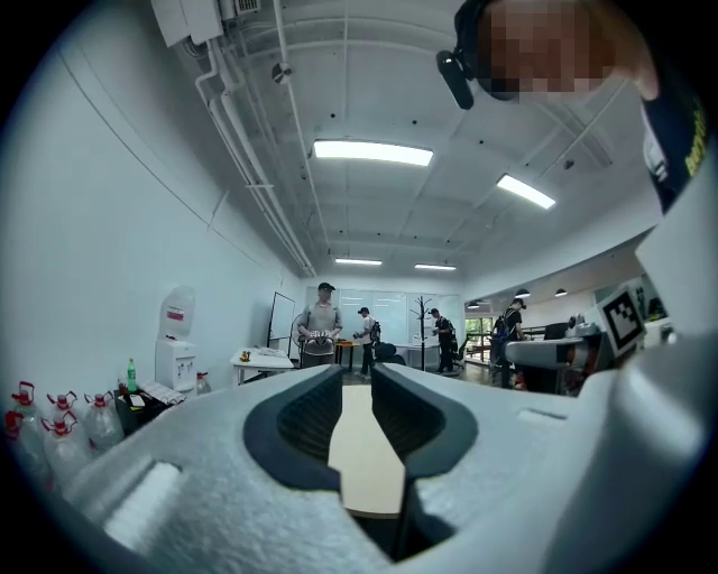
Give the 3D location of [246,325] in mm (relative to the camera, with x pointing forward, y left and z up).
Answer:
(2498, 1894, -691)

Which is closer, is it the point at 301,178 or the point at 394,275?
the point at 301,178

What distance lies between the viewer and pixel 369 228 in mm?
4454

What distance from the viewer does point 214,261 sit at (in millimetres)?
1737

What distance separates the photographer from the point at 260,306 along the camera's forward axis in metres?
2.989

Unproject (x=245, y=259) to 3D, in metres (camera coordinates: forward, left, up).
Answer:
(2.411, 1.832, 0.405)

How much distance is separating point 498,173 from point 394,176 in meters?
1.987

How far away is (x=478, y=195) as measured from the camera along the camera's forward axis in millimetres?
2916

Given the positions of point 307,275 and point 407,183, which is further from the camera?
point 307,275

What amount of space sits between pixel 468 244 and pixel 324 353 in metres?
5.324

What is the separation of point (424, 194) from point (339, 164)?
1.809 meters

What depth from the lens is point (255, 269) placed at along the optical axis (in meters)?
2.747

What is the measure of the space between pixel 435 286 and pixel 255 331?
5.540 metres

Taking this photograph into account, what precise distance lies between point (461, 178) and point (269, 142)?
3.214 metres

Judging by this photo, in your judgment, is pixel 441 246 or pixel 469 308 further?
pixel 469 308

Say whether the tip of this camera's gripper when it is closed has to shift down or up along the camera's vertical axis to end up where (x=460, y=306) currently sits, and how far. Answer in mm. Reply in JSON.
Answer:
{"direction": "down", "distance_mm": 738}

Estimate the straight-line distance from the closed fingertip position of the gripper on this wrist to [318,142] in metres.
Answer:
1.923

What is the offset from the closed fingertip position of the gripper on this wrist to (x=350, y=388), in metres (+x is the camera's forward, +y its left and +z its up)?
(0.988, 0.069, -0.690)

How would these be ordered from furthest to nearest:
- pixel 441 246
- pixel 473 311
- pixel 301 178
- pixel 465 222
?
pixel 473 311 > pixel 441 246 > pixel 465 222 > pixel 301 178

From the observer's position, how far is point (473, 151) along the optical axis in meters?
1.988

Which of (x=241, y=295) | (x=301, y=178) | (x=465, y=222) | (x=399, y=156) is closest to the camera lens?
(x=399, y=156)

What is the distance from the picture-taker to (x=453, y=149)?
80.58 inches

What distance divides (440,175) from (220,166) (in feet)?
11.314

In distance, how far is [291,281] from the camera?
458.0 cm

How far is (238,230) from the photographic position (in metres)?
2.151

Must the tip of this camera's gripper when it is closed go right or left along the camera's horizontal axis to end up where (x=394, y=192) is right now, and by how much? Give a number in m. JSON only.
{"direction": "right", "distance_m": 0.705}

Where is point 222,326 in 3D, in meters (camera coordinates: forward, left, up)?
(1.918, 1.868, -0.579)
